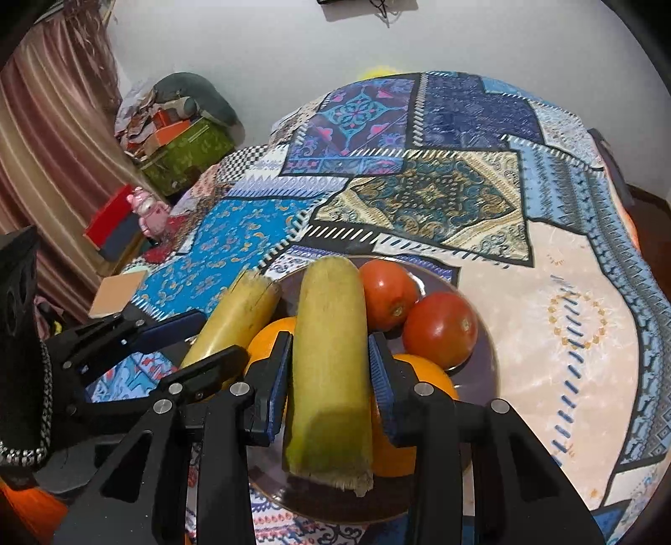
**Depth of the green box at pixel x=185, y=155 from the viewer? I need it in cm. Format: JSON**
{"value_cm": 114.1}

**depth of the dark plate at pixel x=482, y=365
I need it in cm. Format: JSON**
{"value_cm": 13.9}

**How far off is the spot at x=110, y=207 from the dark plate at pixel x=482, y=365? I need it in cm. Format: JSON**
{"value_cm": 112.4}

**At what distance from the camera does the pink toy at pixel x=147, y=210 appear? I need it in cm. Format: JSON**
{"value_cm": 74.7}

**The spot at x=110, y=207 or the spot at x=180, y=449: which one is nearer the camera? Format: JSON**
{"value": "spot at x=180, y=449"}

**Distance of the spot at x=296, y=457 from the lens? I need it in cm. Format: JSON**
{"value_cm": 8.3}

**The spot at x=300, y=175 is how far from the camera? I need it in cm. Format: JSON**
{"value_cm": 38.7}

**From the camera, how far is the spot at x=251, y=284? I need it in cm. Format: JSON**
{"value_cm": 17.3}

